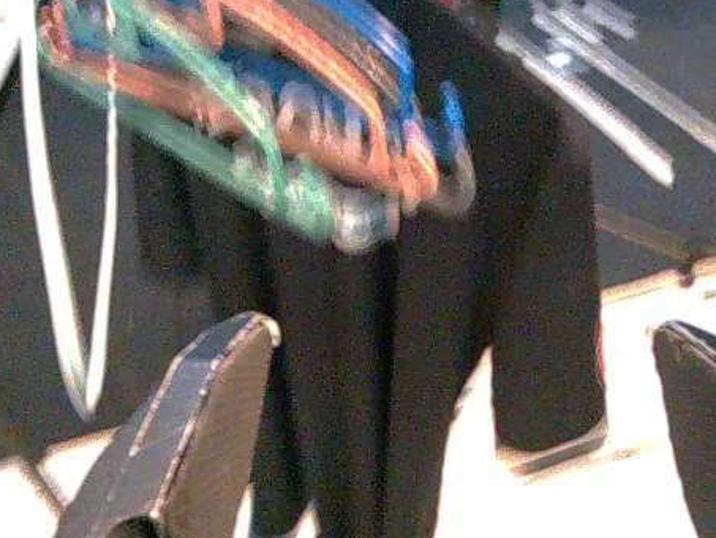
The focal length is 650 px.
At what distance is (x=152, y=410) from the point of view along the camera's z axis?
3.30 inches

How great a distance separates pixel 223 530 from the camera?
0.294 ft

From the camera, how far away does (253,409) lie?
0.344 ft

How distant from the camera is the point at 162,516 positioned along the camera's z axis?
0.07 metres

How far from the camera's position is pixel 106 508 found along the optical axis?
7.1cm

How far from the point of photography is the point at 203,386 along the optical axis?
87 mm

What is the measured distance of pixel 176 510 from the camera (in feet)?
0.24
